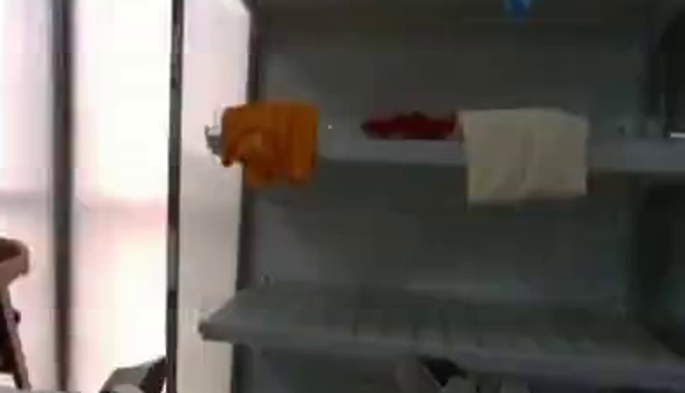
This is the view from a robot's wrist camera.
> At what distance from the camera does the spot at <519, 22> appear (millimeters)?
About 1419 millimeters.
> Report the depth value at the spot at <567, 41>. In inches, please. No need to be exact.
Depth: 56 inches.
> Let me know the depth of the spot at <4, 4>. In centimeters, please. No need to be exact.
Its depth is about 182 centimeters.
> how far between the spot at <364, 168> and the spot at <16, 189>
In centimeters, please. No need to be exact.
~121 centimeters
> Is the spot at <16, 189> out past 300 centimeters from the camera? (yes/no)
no
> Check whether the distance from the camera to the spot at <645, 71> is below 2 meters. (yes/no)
yes
